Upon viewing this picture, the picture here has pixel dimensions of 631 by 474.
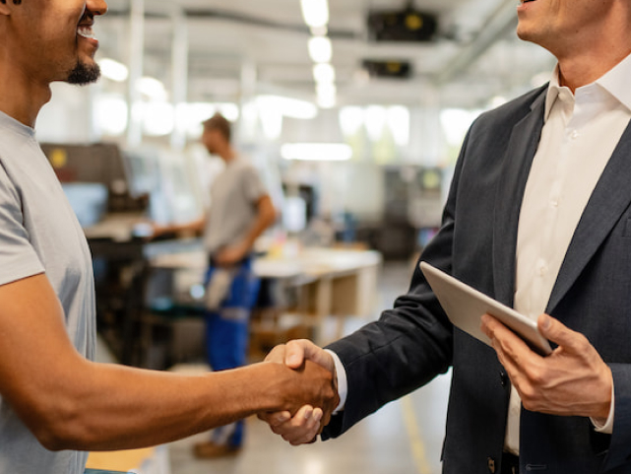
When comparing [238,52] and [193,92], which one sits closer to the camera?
[238,52]

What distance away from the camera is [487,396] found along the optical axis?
5.00 feet

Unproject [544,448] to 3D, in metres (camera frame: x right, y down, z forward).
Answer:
(0.37, 0.34, 1.38)

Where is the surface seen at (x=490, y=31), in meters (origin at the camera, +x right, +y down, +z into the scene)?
(2.24, -2.62, 10.48)

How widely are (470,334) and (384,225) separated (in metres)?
18.4

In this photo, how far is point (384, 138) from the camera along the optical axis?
2187 centimetres

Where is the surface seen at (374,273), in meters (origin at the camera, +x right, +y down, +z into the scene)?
(0.73, 0.44, 10.33)

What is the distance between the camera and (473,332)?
1.43 metres

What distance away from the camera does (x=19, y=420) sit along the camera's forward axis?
1.23 meters

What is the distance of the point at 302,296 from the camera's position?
8864mm

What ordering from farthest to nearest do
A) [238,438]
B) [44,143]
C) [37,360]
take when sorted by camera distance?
[44,143] > [238,438] > [37,360]

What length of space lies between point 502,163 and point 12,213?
91cm

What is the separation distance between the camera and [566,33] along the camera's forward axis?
1.54m

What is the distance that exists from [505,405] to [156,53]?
16.9 m

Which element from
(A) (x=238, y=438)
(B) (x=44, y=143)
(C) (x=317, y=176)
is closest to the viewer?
(A) (x=238, y=438)

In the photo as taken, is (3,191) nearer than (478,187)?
Yes

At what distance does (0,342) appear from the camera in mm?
1119

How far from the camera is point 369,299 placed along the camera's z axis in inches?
394

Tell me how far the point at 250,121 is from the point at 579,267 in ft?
54.1

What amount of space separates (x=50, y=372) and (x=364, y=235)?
61.8 ft

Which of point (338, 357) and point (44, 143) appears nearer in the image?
point (338, 357)

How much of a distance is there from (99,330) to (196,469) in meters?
1.74

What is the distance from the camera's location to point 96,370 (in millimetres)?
1211
